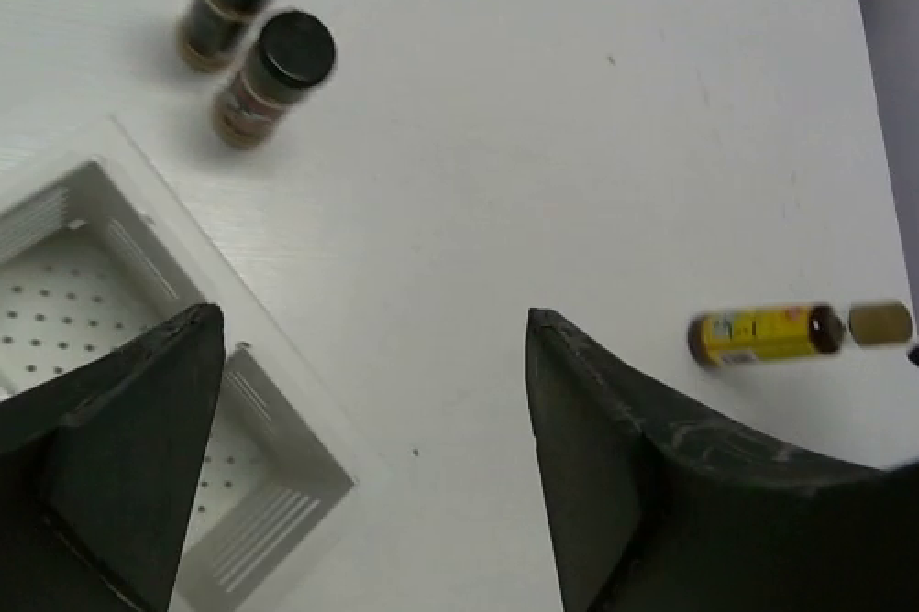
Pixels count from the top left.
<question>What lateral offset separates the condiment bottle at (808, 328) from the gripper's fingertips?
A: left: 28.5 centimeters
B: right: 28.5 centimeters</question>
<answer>B: right: 28.5 centimeters</answer>
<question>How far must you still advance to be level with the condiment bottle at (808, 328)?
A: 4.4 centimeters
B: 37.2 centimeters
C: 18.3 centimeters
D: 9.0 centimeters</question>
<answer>C: 18.3 centimeters</answer>
